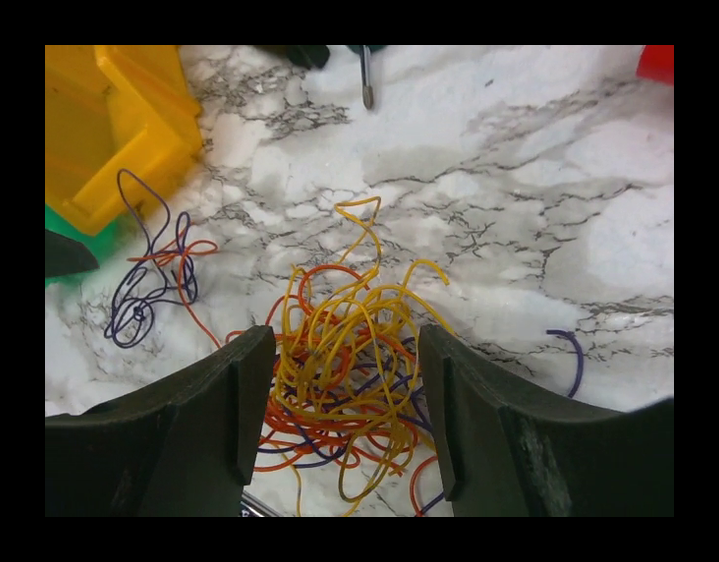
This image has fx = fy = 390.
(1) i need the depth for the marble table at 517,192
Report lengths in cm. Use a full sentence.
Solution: The marble table at 517,192 lies at roughly 17.4 cm from the camera.
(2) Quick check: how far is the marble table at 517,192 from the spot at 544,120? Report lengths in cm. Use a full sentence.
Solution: The segment joining the marble table at 517,192 and the spot at 544,120 has a length of 3.5 cm.
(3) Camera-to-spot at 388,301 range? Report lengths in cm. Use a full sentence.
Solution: Relative to the camera, the spot at 388,301 sits at a depth of 18.8 cm.
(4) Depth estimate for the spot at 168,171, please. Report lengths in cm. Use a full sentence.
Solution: The distance between the lens and the spot at 168,171 is 28.0 cm.
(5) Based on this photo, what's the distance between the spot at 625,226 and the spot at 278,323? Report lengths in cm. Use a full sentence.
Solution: A straight line from the spot at 625,226 to the spot at 278,323 would be 18.0 cm long.
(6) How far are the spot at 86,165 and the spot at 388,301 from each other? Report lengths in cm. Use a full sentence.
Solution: Going straight from the spot at 86,165 to the spot at 388,301 covers 28.9 cm.
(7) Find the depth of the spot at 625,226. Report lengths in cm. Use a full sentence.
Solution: From the lens, the spot at 625,226 is about 15.1 cm away.
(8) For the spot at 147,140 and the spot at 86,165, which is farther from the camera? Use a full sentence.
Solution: Of the spot at 147,140 and the spot at 86,165, the one sitting further away is the spot at 86,165.
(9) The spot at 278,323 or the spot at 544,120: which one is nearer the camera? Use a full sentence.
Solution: Of the two, the spot at 278,323 and the spot at 544,120, the one nearest the camera is the spot at 544,120.
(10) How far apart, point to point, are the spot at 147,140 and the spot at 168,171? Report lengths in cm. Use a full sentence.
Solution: distance from the spot at 147,140 to the spot at 168,171 is roughly 2.7 cm
